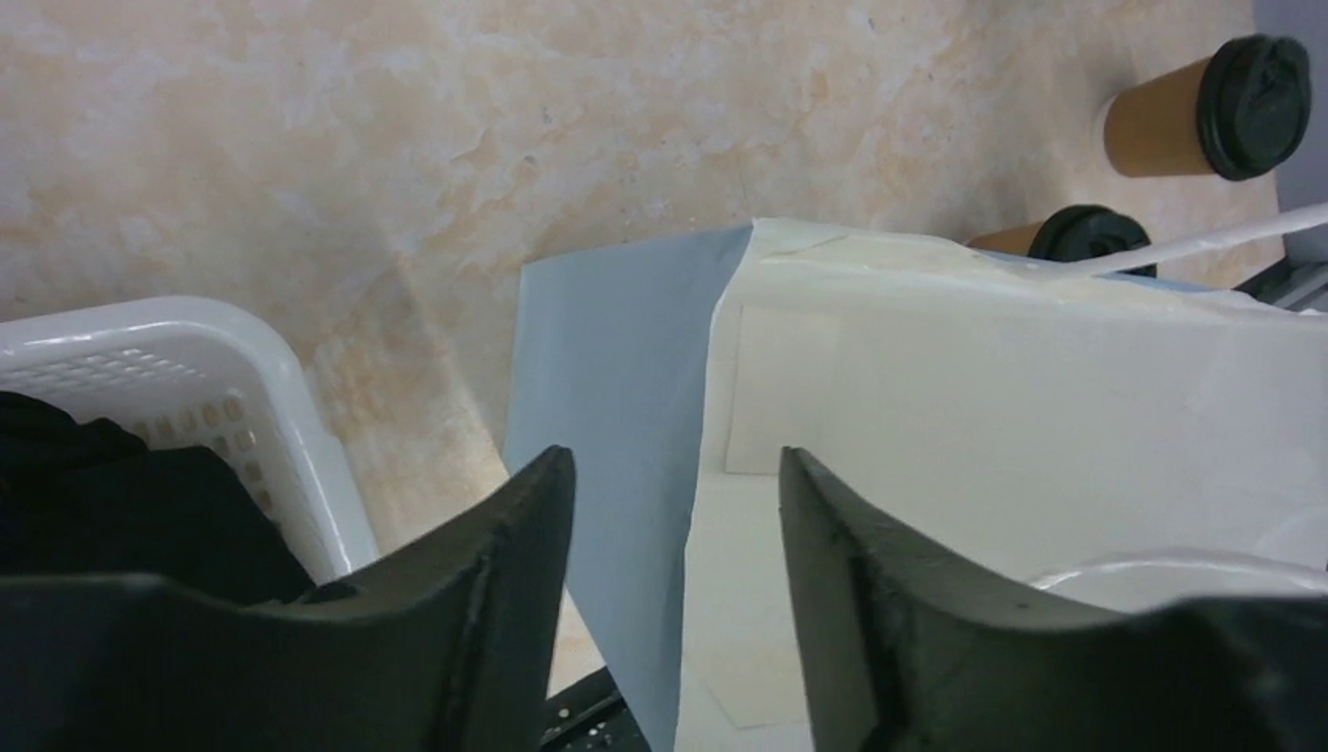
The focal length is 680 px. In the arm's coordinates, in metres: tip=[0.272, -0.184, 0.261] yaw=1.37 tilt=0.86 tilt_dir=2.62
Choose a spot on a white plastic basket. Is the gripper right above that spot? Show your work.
White plastic basket: at (173, 367)
Where the gripper would land: (521, 384)
Gap right in the picture ≈ -0.149 m
Gap up in the picture ≈ 0.014 m
Picture right, in the arm's axes = (cos(yaw), sin(yaw)) = (cos(1.37), sin(1.37)) = (0.199, 0.980)
Picture up, in the arm's axes = (-sin(yaw), cos(yaw)) = (-0.980, 0.199)
Move = gap right × picture right + gap up × picture up = -0.149 × (0.199, 0.980) + 0.014 × (-0.980, 0.199) = (-0.043, -0.143) m
Target = tip + move = (0.272, -0.184) + (-0.043, -0.143) = (0.229, -0.327) m
Length of the move = √((-0.043)² + (-0.143)²) = 0.149 m
Lined up (within 0.02 m)? 0.149 ≥ 0.02, so no
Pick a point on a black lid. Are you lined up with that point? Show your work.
Black lid: at (1086, 231)
Where the gripper would land: (521, 384)
Gap right in the picture ≈ 0.304 m
Gap up in the picture ≈ 0.089 m
Picture right, in the arm's axes = (cos(yaw), sin(yaw)) = (cos(1.37), sin(1.37)) = (0.199, 0.980)
Picture up, in the arm's axes = (-sin(yaw), cos(yaw)) = (-0.980, 0.199)
Move = gap right × picture right + gap up × picture up = 0.304 × (0.199, 0.980) + 0.089 × (-0.980, 0.199) = (-0.027, 0.316) m
Target = tip + move = (0.272, -0.184) + (-0.027, 0.316) = (0.245, 0.132) m
Length of the move = √((-0.027)² + 0.316²) = 0.317 m
Lined up (within 0.02 m)? 0.317 ≥ 0.02, so no
